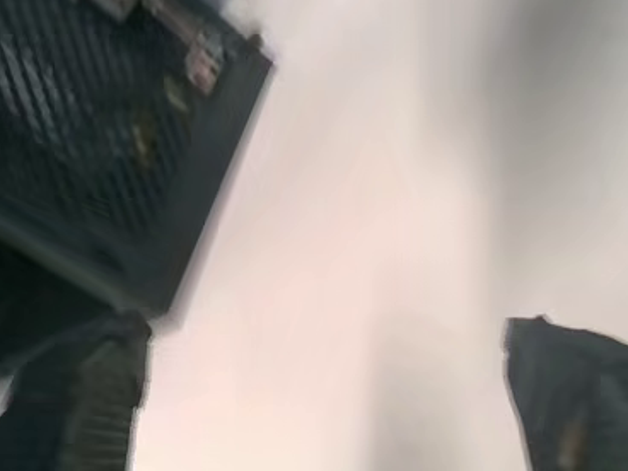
Find the real distance, not the image one, between the surface at (441, 86) and the surface at (620, 441).
18.8 cm
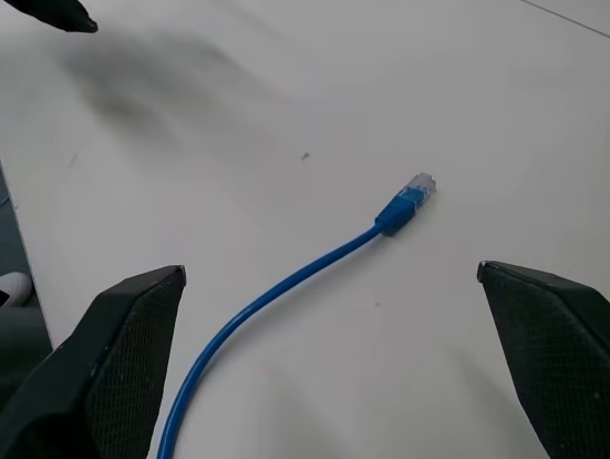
Find the real distance, not the image one, between the surface at (302, 421) and the surface at (502, 328).
8.6 cm
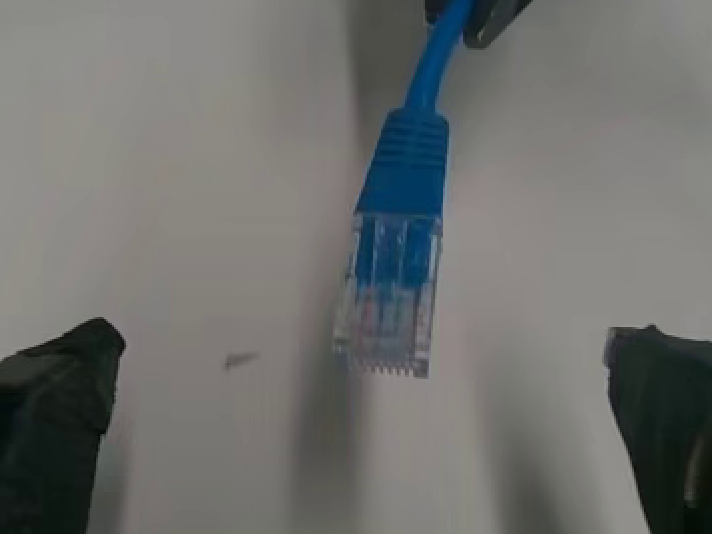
Find the real distance, not the image one, between the surface at (297, 394) and the surface at (436, 430).
2.6 cm
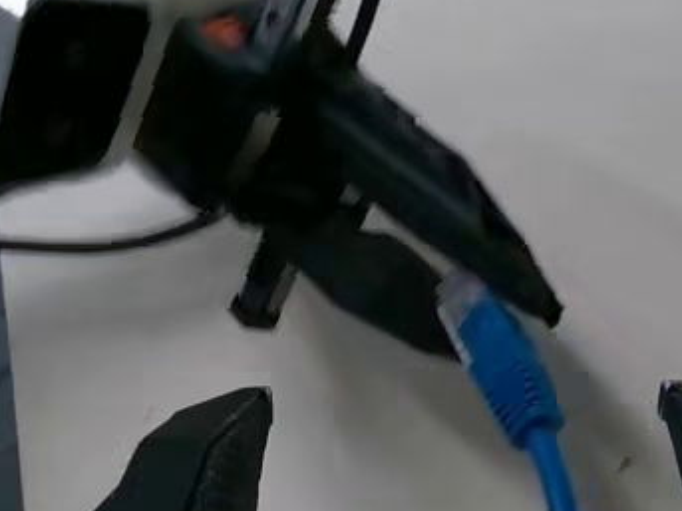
Find the real distance, not the image one, between the surface at (669, 247) and the surface at (510, 329).
12.0 cm
